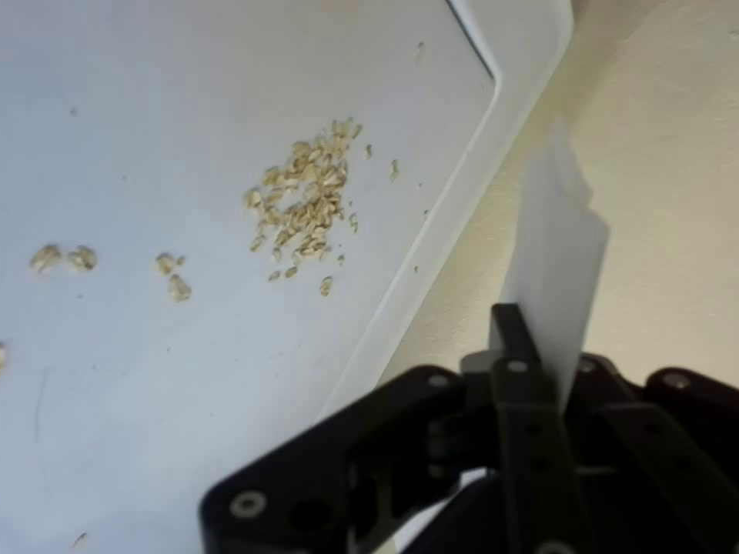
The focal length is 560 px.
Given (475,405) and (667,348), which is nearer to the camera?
(475,405)

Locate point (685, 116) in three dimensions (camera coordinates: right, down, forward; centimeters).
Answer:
(26.3, -13.4, 45.3)

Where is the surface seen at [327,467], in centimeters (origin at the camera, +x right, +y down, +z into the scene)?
(-0.7, 3.1, 9.4)

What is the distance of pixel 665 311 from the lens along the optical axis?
1.527 ft

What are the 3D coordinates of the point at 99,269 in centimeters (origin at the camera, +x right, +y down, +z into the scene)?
(-8.4, -0.2, 18.3)

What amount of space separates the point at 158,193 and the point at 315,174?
0.080 metres

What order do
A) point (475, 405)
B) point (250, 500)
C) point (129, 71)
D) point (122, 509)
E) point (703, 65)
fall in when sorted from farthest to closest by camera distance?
point (703, 65)
point (122, 509)
point (129, 71)
point (475, 405)
point (250, 500)

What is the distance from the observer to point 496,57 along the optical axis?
0.344 metres

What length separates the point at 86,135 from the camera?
0.511 feet

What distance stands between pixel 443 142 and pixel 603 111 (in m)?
0.221

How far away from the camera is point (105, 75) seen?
0.152 metres

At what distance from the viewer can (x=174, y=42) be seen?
0.162 m

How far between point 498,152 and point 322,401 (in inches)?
9.15

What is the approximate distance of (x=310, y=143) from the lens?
236mm

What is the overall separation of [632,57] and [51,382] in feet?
1.585

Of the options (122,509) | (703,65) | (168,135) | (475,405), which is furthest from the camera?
(703,65)

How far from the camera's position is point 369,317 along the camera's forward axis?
1.294ft

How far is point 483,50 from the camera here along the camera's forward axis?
32.6 centimetres

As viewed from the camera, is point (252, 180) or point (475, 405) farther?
point (252, 180)

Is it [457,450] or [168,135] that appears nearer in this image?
[457,450]

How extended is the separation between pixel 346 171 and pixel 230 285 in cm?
7.7

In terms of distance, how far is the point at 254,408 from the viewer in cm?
32.2

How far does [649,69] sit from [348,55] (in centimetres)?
35.2
